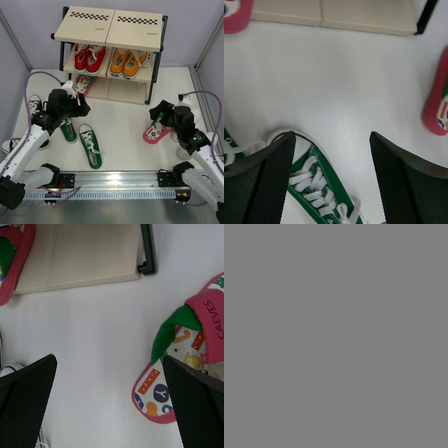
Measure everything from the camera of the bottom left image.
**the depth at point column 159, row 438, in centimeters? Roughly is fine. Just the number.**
29

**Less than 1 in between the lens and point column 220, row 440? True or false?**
False.

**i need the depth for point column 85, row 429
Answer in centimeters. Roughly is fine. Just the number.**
36

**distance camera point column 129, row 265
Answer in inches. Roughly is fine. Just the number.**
13

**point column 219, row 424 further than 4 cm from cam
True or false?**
True.

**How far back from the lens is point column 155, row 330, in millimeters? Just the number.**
321

